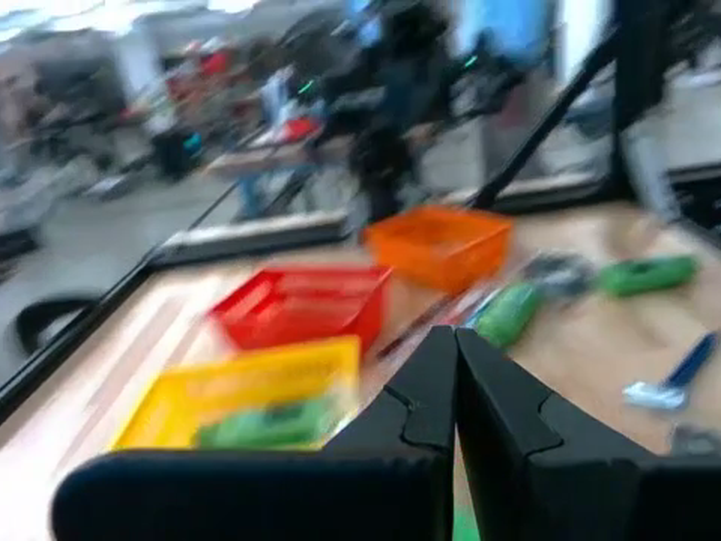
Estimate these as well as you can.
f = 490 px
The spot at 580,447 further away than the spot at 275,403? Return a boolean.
False
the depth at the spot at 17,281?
3550 mm
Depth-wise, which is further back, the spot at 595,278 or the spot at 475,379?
The spot at 595,278
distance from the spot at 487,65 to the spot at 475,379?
490 mm
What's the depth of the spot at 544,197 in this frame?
736 mm
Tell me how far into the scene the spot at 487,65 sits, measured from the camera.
495 mm
